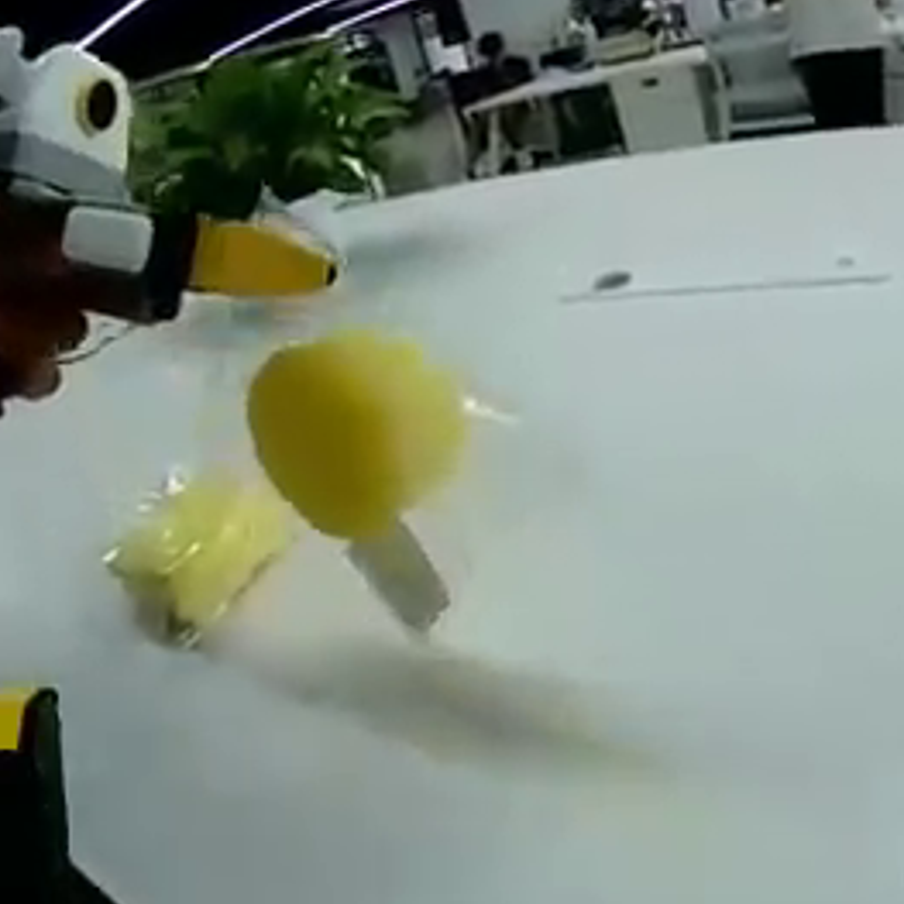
How far should the jaws open to grab the yellow silicone block located at (359,424)?
Options: 3.3 centimetres | 11.6 centimetres | 7.6 centimetres | 5.0 centimetres
Answer:
7.6 centimetres
Estimate the distance that separates the yellow silicone block located at (359,424) and the potted plant located at (283,125).
Options: 67.0 centimetres | 37.5 centimetres | 213.2 centimetres | 119.5 centimetres
Answer:
67.0 centimetres
i need the depth for the yellow silicone block located at (359,424)
Options: 25.0 centimetres | 35.7 centimetres
Answer:
25.0 centimetres
Give me the depth of the potted plant.
Options: 80.4 centimetres | 54.3 centimetres | 36.6 centimetres | 24.7 centimetres
Answer:
80.4 centimetres
